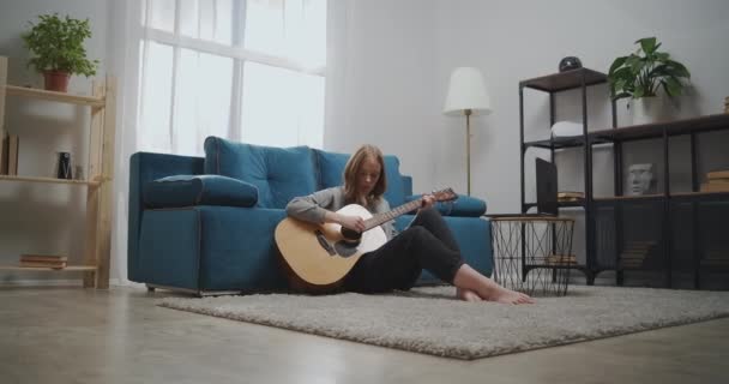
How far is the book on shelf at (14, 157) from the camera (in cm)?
318.4
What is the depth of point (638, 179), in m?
3.756
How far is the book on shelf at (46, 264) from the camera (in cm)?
315.0
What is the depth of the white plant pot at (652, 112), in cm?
371.1
